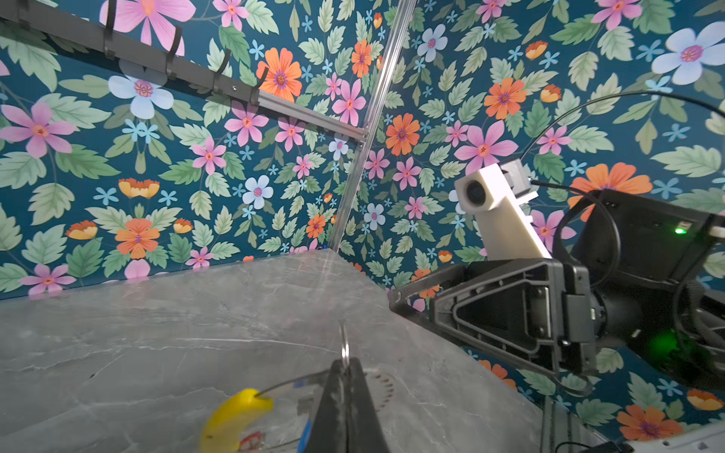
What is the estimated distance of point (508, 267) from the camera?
171 mm

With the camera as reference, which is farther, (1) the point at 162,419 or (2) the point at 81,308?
(2) the point at 81,308

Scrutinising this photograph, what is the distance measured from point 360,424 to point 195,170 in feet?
2.02

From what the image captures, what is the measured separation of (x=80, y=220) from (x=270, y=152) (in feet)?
1.26

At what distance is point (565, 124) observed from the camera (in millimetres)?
553

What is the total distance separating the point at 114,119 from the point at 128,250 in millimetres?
238

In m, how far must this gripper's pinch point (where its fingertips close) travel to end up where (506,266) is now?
0.14

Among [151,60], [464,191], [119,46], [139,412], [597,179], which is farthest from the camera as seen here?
[597,179]

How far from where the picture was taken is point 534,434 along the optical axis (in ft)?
1.61

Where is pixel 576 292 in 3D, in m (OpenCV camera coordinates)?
(0.147, 0.038, 0.163)

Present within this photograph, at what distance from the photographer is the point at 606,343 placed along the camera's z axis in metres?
0.20

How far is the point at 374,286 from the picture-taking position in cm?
79.7

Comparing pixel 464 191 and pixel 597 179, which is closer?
pixel 464 191

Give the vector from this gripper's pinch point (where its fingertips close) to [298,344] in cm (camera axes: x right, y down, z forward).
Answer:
(-9.8, 16.1, 40.8)

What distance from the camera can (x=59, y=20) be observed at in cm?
32.4

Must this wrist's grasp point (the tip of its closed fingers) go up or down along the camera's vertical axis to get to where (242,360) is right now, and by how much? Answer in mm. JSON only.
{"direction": "down", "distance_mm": 159}

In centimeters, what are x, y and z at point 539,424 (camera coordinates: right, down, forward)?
(39.2, 37.1, 51.6)

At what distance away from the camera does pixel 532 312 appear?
163mm

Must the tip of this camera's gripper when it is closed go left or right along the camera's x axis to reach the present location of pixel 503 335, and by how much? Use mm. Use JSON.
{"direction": "right", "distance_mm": 104}

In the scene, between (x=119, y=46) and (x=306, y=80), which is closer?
(x=119, y=46)

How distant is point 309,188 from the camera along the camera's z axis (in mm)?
811

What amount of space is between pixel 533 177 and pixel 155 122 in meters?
0.81

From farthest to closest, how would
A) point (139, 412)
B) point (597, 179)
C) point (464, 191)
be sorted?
point (597, 179) > point (139, 412) > point (464, 191)

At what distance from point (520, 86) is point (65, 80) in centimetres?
86.5

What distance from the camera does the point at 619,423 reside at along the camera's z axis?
1.703ft

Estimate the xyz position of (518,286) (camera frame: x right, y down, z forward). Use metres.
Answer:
(0.111, 0.035, 0.165)

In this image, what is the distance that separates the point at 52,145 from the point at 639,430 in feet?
3.78
